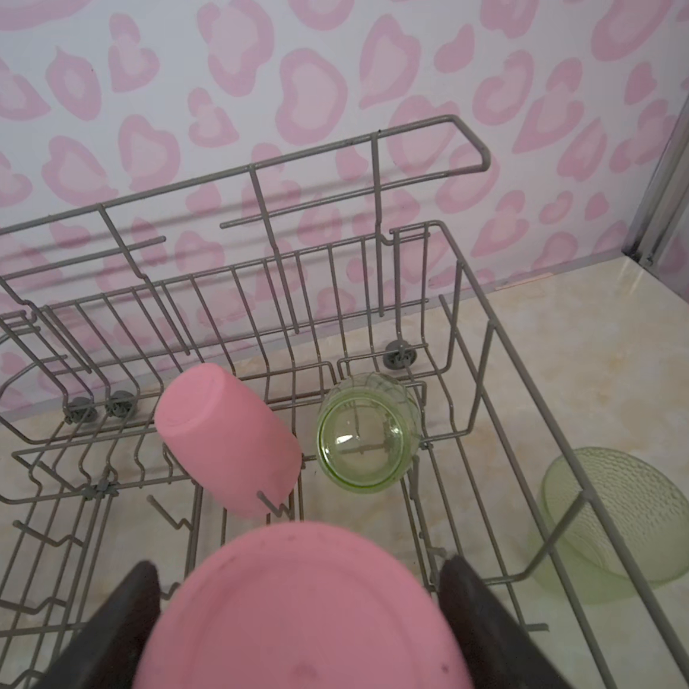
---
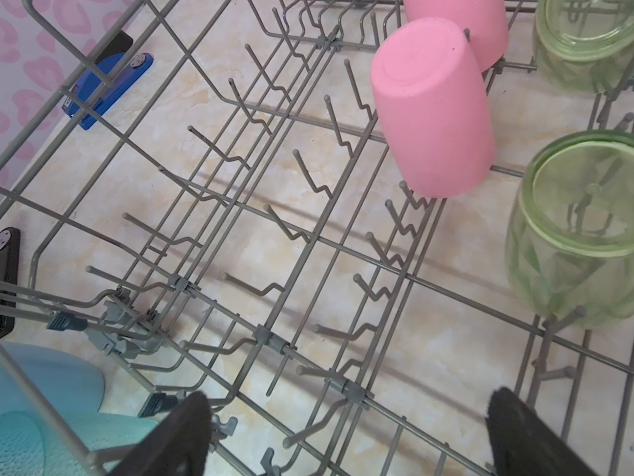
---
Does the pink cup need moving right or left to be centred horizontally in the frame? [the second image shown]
left
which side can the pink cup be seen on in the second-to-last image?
left
